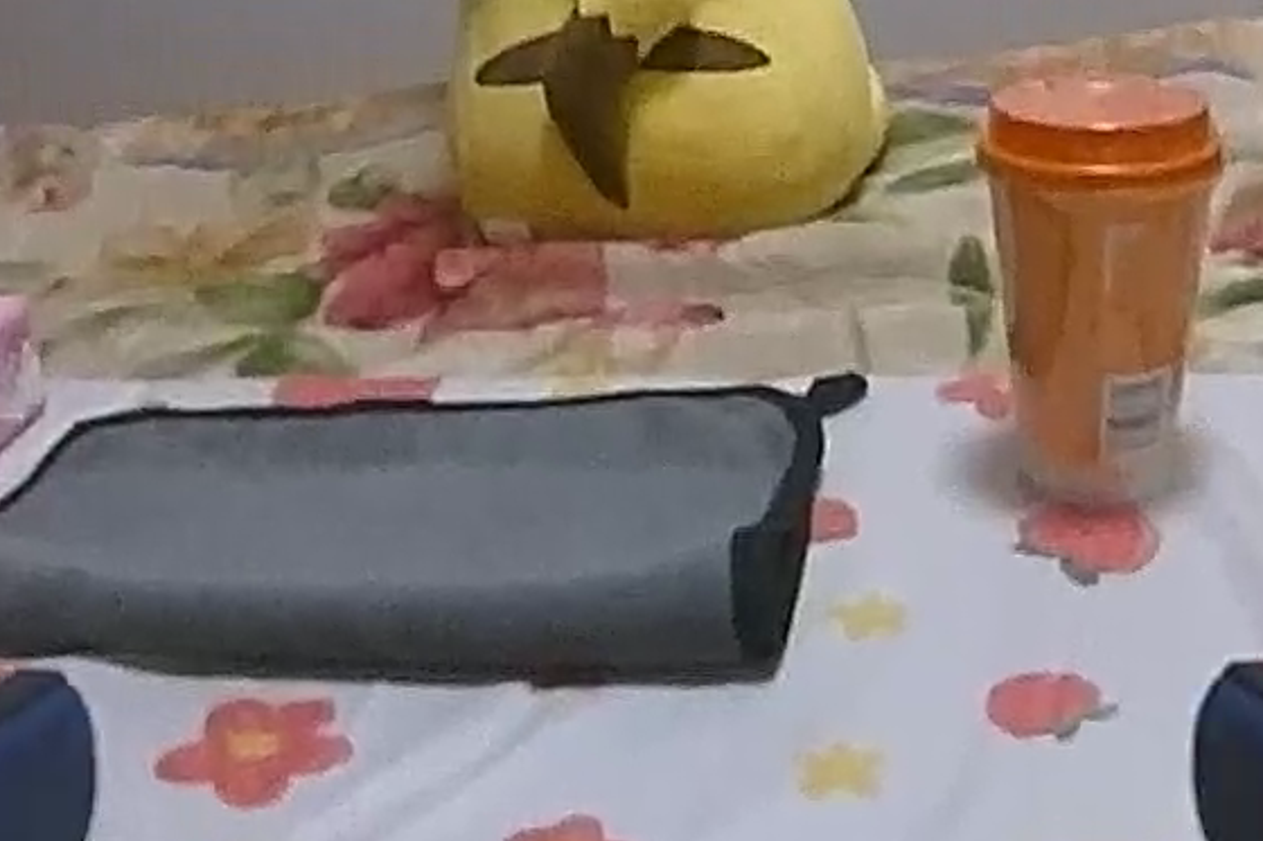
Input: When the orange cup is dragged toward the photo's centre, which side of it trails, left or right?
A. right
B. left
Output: A. right
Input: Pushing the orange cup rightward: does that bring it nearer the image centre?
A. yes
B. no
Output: B. no
